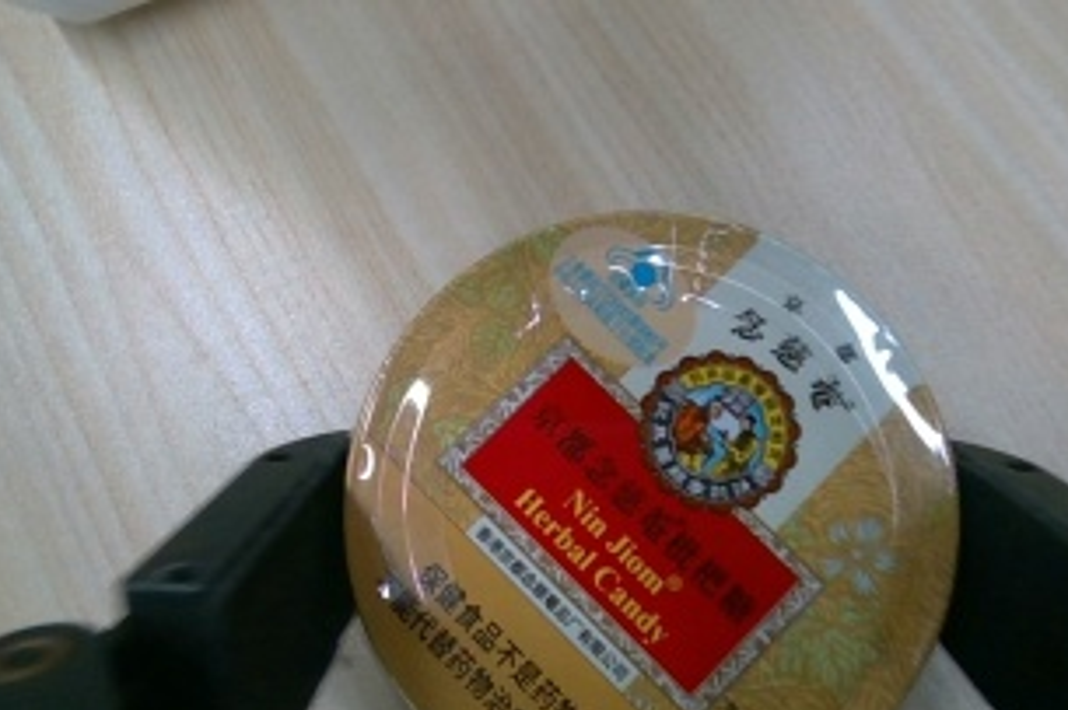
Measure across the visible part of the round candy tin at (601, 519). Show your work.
Real span: about 5.9 cm
Endpoints: (348, 519), (954, 519)
Span in the image = 954 - 348 = 606 px
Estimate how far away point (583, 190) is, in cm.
11.6
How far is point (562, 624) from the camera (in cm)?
8.3
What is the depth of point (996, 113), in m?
0.12
